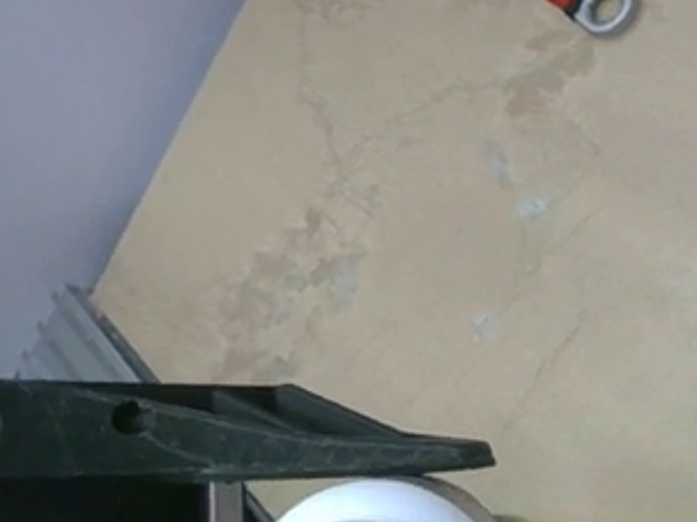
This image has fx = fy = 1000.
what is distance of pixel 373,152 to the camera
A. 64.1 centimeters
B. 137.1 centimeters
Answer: A.
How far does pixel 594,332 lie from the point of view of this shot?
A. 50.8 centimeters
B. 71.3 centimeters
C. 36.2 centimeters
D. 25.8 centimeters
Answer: A.
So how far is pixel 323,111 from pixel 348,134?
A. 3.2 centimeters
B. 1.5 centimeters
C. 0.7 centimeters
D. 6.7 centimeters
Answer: A.
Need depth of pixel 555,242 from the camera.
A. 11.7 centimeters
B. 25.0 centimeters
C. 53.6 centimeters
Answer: C.
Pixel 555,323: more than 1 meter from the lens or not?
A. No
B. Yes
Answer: A.
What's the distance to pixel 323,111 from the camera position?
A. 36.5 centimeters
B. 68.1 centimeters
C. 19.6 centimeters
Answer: B.
